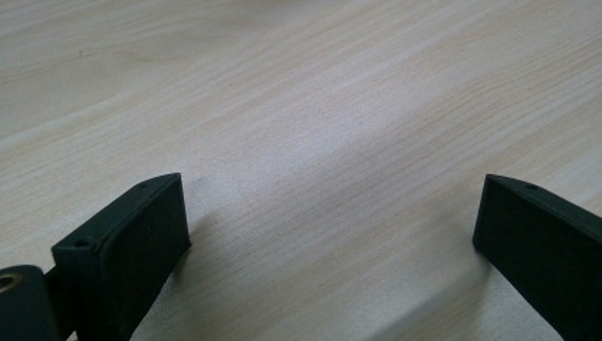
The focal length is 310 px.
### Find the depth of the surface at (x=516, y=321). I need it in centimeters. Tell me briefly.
From where the picture was taken, the surface at (x=516, y=321) is about 8.7 centimeters away.

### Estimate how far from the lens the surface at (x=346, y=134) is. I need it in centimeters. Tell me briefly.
Looking through the camera, the surface at (x=346, y=134) is about 11.6 centimeters away.

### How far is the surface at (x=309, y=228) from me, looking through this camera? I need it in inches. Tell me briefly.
Relative to the camera, the surface at (x=309, y=228) sits at a depth of 3.9 inches.

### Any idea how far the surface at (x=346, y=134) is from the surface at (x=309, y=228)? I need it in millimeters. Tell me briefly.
The distance of the surface at (x=346, y=134) from the surface at (x=309, y=228) is about 38 millimeters.

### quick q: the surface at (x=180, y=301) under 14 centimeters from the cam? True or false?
True

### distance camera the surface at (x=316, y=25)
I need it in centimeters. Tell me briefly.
The surface at (x=316, y=25) has a depth from the camera of 14.3 centimeters.

